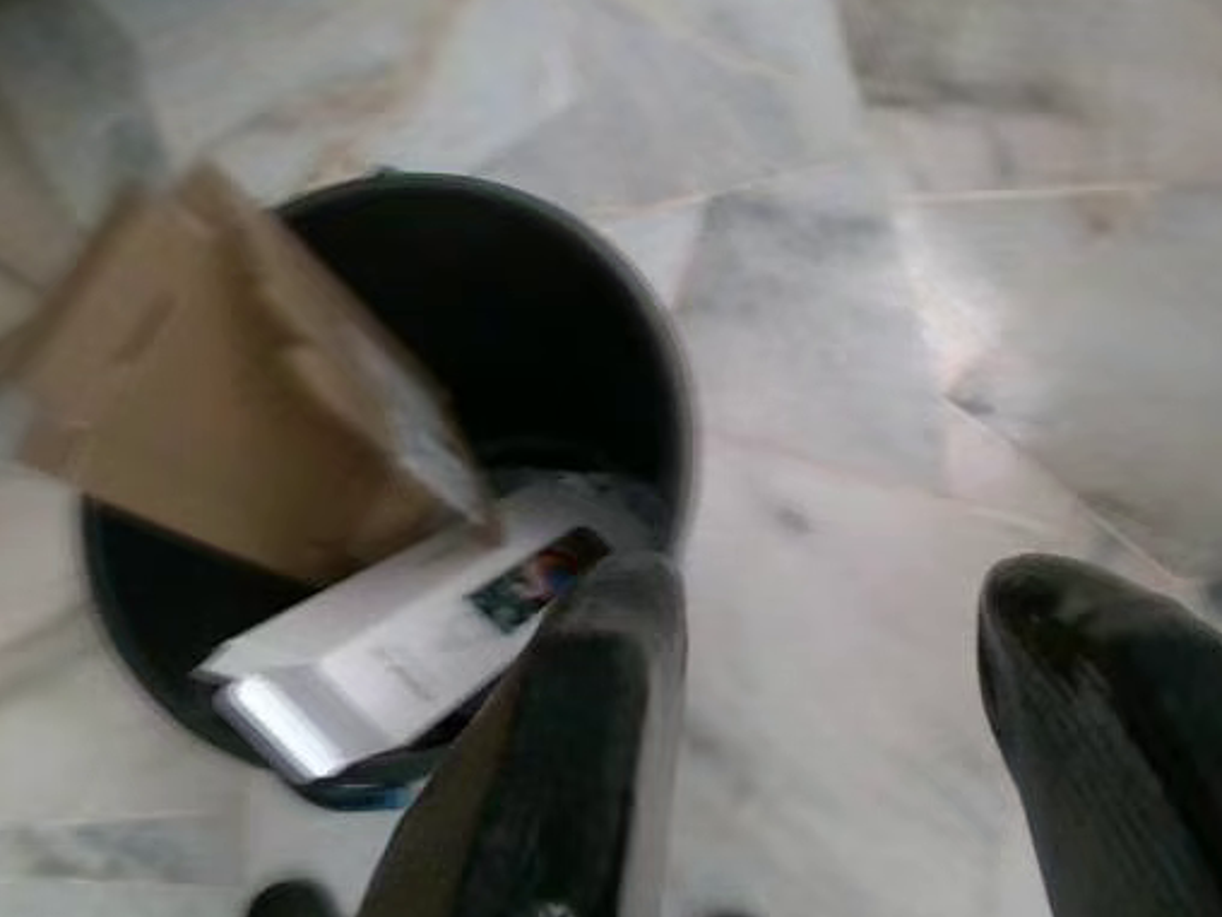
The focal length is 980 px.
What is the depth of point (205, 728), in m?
0.450
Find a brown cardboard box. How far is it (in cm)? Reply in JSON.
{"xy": [215, 386], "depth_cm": 48.9}
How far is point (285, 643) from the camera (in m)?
0.478
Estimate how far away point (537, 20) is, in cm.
84.7
